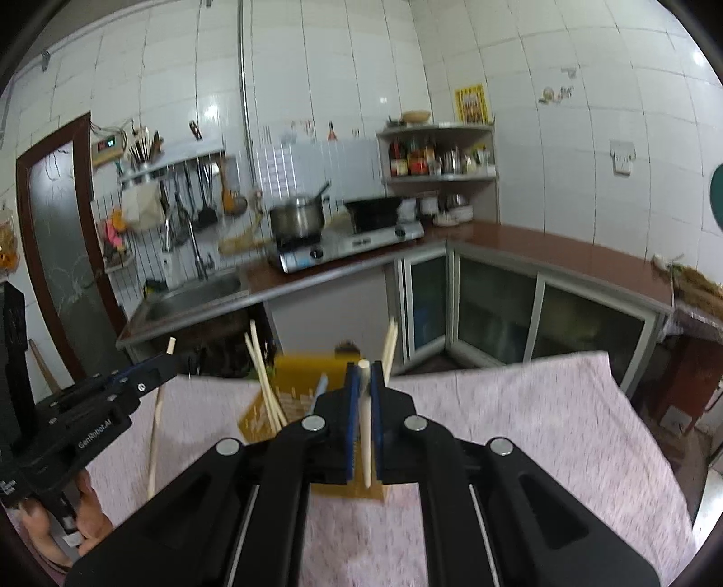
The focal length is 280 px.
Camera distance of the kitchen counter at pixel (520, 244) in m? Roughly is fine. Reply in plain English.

The camera is 1.15 m from the kitchen counter at pixel (520, 244).

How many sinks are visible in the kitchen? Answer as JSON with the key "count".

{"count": 1}

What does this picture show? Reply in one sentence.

A black gripper is held in front of a yellow holder with pale sticks on a light table, in a white-tiled kitchen with a sink, a stove and a brown counter.

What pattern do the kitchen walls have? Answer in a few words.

A grid of white tiles

